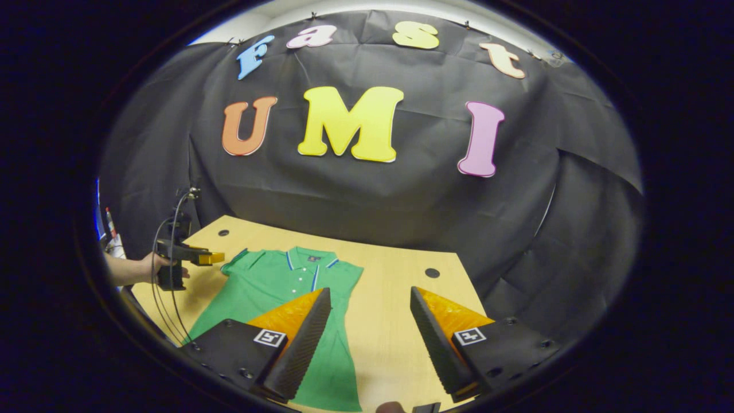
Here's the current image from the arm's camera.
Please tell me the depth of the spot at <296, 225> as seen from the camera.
~72.9 cm
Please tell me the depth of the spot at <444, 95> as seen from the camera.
~47.0 cm
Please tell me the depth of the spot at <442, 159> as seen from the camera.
~55.3 cm
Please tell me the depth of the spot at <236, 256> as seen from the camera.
~47.8 cm
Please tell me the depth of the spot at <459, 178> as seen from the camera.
~56.8 cm
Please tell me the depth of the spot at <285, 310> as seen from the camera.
~9.9 cm
